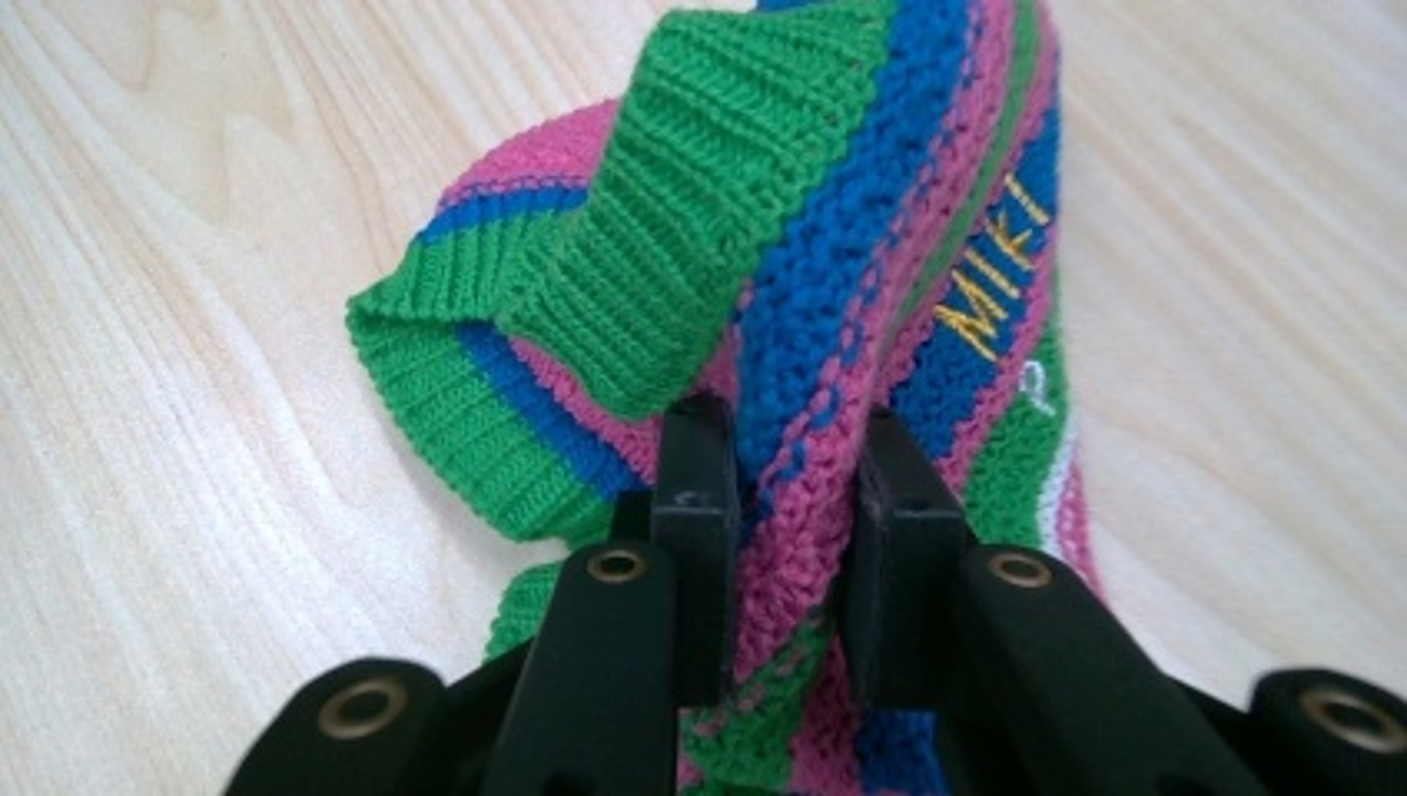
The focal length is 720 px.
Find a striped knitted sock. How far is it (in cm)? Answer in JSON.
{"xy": [758, 237], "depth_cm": 7.9}
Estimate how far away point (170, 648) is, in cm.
13.0
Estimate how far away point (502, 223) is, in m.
0.108
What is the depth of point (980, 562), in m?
0.067
